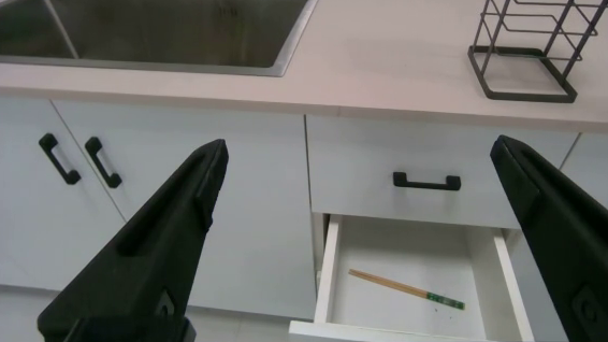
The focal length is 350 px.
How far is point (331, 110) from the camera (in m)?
0.454
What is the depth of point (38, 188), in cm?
64.6
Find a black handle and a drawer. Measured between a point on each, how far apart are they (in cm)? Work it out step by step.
Black handle: pixel (93, 145), depth: about 54.5 cm
Drawer: pixel (447, 258), depth: about 74.3 cm
Offset in the image plane: about 65.2 cm
Depth offset = 74.3 - 54.5 = 19.8 cm
Total distance = sqrt(offset in the image plane^2 + depth offset^2) = sqrt(65.2^2 + 19.8^2) = 68.1 cm
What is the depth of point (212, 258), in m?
0.737
